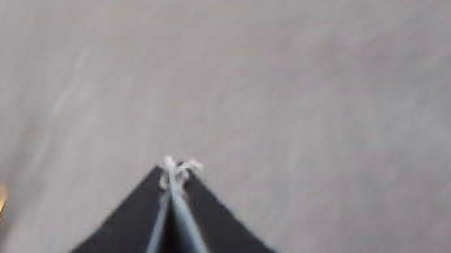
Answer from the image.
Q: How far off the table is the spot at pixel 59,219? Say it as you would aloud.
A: Zero inches
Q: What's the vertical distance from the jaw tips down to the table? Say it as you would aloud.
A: Fifteen inches
